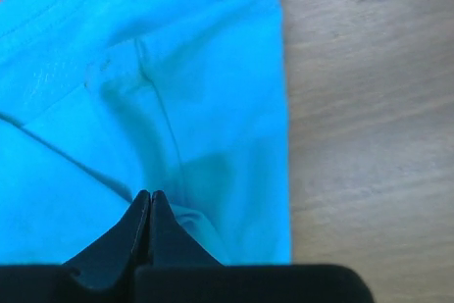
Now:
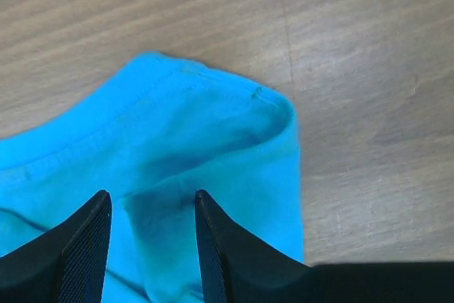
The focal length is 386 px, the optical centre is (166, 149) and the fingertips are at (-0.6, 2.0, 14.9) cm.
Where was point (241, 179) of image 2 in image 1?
[211, 42]
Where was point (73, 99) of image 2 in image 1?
out of view
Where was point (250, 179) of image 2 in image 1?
[221, 41]
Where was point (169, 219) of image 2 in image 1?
[132, 95]
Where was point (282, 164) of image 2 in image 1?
[260, 23]
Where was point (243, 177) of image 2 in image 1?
[213, 39]
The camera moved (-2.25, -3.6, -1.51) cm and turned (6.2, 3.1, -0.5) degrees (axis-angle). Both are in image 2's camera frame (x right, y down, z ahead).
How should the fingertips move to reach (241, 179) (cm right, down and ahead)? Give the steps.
In image 1: (211, 42)
Lens distortion: small
Corrected for the turn = (211, 42) rotated by (-6.2, -3.1, 0.5) degrees = (190, 87)
Disparity in y = 87 - 179 = -92 px
Pixels from centre = 87 - 149 = -62 px
Depth = (focal length * move down - pixels from centre * move ahead) / disparity = (386 * (-3.6) - (-62) * (-1.51)) / (-92) = (-1389.6 - 93.62) / (-92) = -1483.22 / (-92) = 16.1 cm
Right of the camera = (x - centre x) * depth / focal length = (241 - 166) * 16.1 / 386 = 3.1 cm
Down from the camera = (y - centre y) * depth / focal length = (179 - 149) * 16.1 / 386 = 1.3 cm
From the fingertips = (right, down, depth) - fingertips = (3.1, 1.3, 16.1) - (-0.6, 2.0, 14.9) = (3.7, -0.7, 1.2) cm
If I closed now, would that point be between the fingertips? maybe
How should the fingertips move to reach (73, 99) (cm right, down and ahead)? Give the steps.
In image 1: out of view, so can't triangulate
Depth by eye: about 17.9 cm
Right of the camera = (x - centre x) * depth / focal length = (73 - 166) * 17.9 / 386 = -4.3 cm
Down from the camera = (y - centre y) * depth / focal length = (99 - 149) * 17.9 / 386 = -2.3 cm
From the fingertips = (right, down, depth) - fingertips = (-4.3, -2.3, 17.9) - (-0.6, 2.0, 14.9) = (-3.7, -4.3, 3.0) cm
If I closed now, would that point be between the fingertips? no
